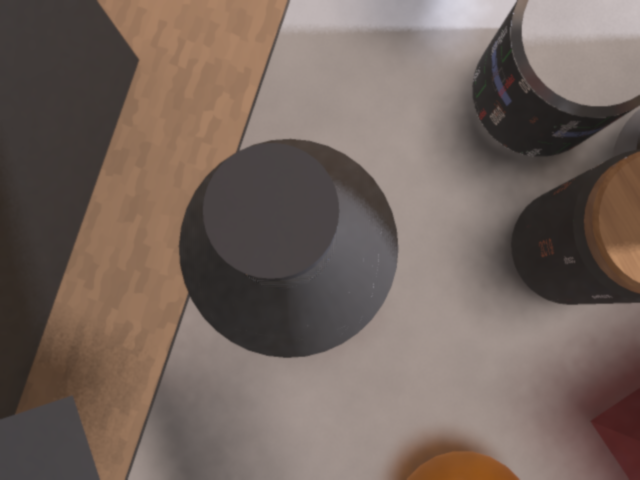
Out of the can near (559, 73) and the surface at (361, 291), which is closer in?
Answer:
Pretty sure it's the surface at (361, 291).
What distance is the bottle near (283, 237) from the camera at? Roughly is fine.
Answer:
Maybe 0.20 metres.
Compared to the surface at (266, 305), how much farther from the lens is the surface at (79, 473)? Roughly is fine.
Answer:
Around 0.11 metres deeper.
Which of the surface at (118, 189) and the surface at (474, 80) is at the greater distance from the camera?
Answer:
Looks like the surface at (118, 189).
Find the distance between the surface at (95, 422) and the camera. Roughly is fine.
Answer:
That's 1.25 metres.
How much distance separates the camera from the surface at (549, 307)? Roughly is fine.
Answer:
0.50 metres.
